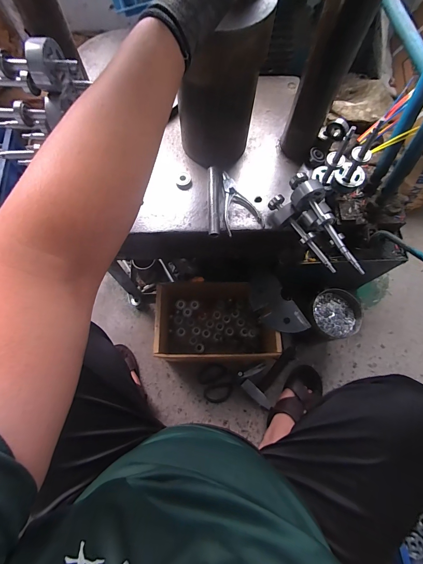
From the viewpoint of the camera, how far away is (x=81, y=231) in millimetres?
224

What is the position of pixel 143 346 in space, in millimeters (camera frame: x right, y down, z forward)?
(-215, 202, 923)

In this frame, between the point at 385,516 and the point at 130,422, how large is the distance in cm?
38.1

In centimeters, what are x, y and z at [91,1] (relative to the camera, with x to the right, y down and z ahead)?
(-35.5, -82.8, 86.4)

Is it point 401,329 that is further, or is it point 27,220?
point 401,329

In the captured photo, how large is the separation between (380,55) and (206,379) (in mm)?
1084

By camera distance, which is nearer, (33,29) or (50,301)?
(50,301)

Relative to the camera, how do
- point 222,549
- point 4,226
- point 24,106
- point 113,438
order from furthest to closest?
point 113,438
point 24,106
point 222,549
point 4,226

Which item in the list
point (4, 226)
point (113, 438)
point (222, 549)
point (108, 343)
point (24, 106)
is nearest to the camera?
point (4, 226)

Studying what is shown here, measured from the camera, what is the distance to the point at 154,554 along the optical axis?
0.230 m

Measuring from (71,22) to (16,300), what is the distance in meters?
1.100

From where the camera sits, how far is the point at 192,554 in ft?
0.816

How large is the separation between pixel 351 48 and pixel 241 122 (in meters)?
0.185

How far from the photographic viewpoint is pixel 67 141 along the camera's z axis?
0.225 meters

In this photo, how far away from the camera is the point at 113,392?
0.468 m

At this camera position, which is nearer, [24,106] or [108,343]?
[24,106]

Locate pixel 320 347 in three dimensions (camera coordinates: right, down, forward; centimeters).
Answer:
(34.2, 20.7, 92.1)

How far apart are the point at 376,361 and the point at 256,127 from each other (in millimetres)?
782

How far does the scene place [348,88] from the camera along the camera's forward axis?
2.700 feet

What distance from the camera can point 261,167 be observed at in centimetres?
59.0

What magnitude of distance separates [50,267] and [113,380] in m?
0.324

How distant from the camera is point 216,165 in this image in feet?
1.819

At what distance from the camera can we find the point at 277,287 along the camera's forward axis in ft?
2.471
